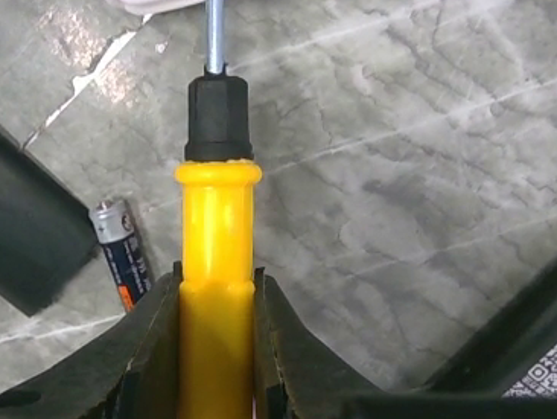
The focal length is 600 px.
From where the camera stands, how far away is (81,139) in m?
0.164

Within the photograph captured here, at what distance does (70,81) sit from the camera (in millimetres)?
160

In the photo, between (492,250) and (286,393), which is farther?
(492,250)

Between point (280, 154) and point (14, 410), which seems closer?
point (14, 410)

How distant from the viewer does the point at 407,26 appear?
0.151 meters

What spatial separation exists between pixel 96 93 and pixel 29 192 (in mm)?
33

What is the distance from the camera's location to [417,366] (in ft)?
0.579

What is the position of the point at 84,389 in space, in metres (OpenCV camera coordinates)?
(-0.026, 0.024, 0.078)

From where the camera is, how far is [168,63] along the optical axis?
157 millimetres

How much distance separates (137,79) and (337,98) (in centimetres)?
5.3

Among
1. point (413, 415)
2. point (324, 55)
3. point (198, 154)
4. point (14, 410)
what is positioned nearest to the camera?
point (413, 415)

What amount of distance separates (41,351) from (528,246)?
14.7cm

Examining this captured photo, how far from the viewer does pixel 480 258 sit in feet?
0.546

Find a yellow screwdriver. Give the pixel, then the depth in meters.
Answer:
(215, 310), 0.125 meters

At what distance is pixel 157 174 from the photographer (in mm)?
165

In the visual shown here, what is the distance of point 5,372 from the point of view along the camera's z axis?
0.186 metres

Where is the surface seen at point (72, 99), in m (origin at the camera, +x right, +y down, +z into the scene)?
(-0.057, -0.030, 0.161)

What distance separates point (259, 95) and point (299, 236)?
4.0 cm

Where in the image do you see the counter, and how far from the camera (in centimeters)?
(426, 51), 15.3 centimeters
